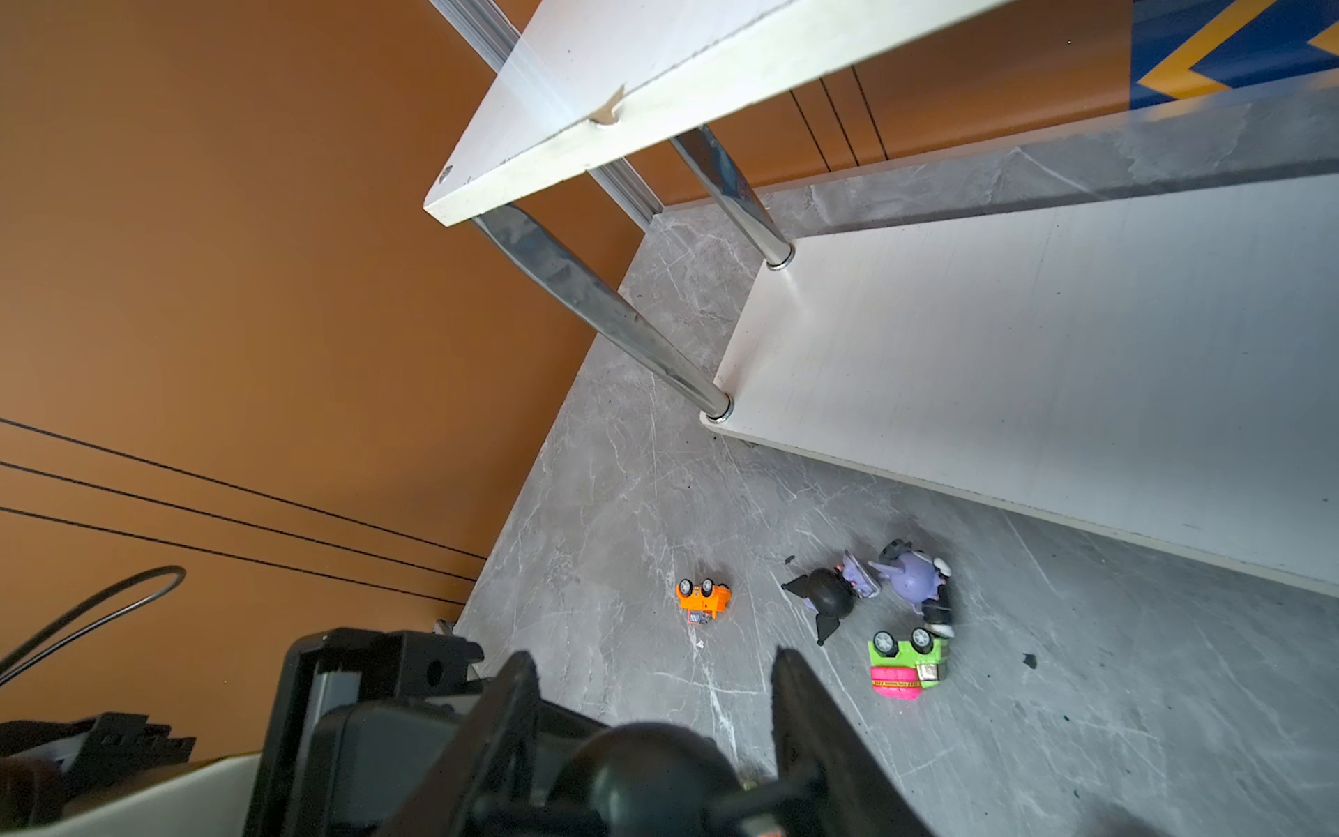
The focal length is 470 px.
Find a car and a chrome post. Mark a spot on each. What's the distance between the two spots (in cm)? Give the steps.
Car: pixel (704, 600), depth ≈ 41.7 cm
Chrome post: pixel (523, 239), depth ≈ 29.1 cm
Difference in the image plane ≈ 28.7 cm
Depth difference = 41.7 - 29.1 = 12.6 cm
Distance = √(difference in the image plane² + depth difference²) = √(28.7² + 12.6²) = 31.3 cm
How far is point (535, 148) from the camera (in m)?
0.165
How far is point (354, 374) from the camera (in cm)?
60.2
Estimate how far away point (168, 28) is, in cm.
46.0
